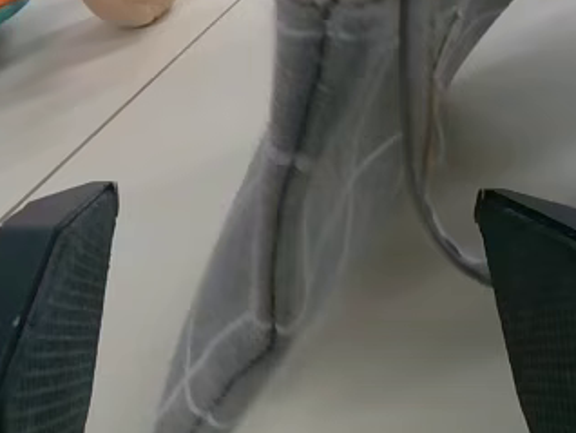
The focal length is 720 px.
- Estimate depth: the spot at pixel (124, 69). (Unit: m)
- That's 0.379m.
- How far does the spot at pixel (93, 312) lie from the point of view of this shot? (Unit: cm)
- It's roughly 8.9cm from the lens.
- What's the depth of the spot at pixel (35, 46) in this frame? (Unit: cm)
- Estimated at 44.1cm.
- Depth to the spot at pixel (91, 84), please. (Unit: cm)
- 37.6cm from the camera.
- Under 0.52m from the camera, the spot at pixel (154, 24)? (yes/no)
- yes
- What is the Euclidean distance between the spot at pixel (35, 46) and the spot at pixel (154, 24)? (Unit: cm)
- Around 8.6cm.
